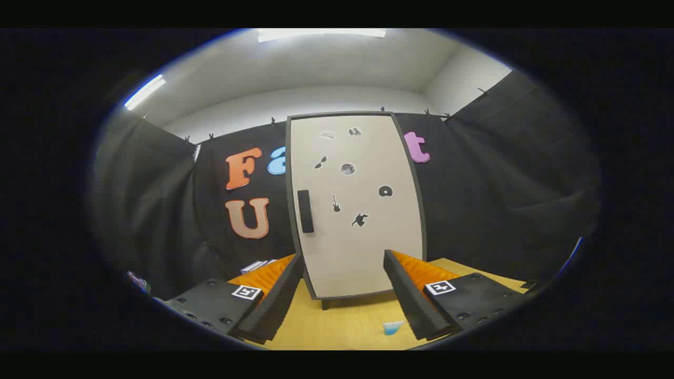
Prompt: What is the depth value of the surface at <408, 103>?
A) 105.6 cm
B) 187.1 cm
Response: B)

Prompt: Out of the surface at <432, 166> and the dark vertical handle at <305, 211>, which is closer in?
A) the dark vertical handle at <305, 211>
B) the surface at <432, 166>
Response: A)

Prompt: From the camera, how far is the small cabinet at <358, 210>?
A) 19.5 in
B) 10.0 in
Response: A)

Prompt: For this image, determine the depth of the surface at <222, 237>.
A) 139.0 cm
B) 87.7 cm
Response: B)

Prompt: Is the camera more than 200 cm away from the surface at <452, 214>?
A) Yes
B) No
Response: B)

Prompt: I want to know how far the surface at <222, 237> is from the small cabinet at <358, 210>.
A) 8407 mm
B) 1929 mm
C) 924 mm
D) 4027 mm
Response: C)

